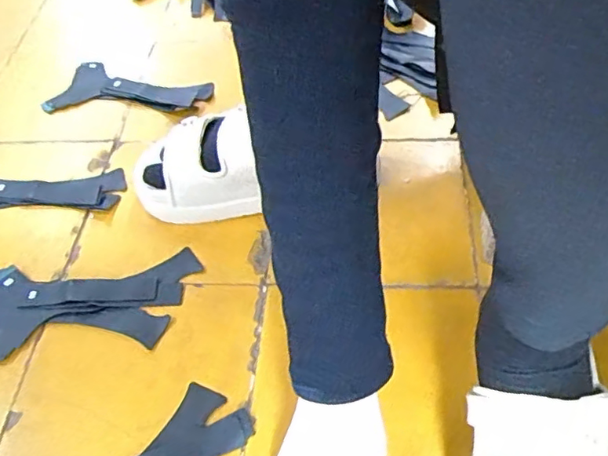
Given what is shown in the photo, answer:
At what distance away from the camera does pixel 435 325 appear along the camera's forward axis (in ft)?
1.613

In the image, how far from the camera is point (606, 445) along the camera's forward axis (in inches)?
13.41

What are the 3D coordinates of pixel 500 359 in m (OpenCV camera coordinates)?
(0.133, 0.089, 0.364)

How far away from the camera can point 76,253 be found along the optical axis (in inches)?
22.77

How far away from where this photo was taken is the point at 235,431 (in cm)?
44.6

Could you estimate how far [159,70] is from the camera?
30.72 inches

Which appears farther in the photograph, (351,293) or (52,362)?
(52,362)

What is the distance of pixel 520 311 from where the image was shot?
0.950 ft

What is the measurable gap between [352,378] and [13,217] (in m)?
0.444

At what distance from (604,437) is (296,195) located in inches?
9.97

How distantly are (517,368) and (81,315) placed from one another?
38.5cm

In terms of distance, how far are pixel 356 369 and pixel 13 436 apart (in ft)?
1.035

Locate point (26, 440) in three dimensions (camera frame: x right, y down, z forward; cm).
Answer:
(-22.6, 17.4, 45.9)

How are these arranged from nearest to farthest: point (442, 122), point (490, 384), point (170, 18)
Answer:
point (490, 384), point (442, 122), point (170, 18)

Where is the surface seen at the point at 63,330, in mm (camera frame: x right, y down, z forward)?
(-216, 94, 514)

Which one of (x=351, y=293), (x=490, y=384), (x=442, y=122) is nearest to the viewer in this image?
(x=351, y=293)

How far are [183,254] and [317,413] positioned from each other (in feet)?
0.840

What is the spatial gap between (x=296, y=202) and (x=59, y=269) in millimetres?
351

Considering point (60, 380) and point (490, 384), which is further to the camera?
point (60, 380)

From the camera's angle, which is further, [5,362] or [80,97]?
[80,97]

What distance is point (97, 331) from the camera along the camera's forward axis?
510mm

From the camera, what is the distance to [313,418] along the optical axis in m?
0.363

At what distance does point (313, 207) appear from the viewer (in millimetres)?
312
